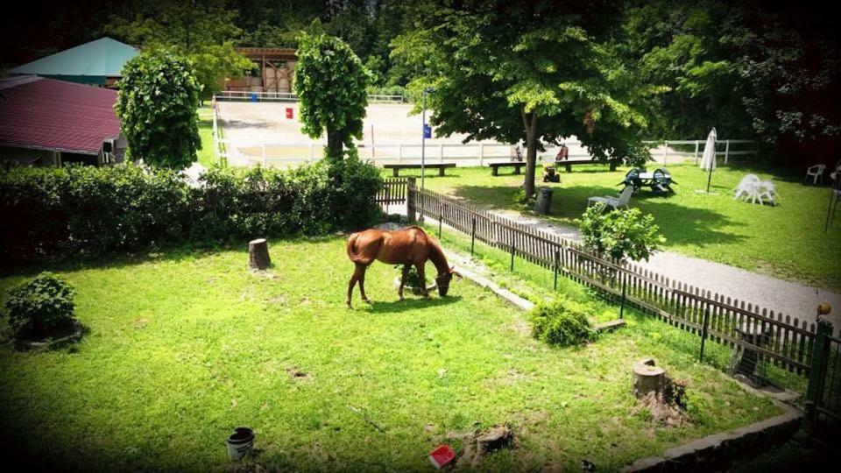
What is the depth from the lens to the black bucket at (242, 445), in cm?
603.5
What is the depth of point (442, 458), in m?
6.016
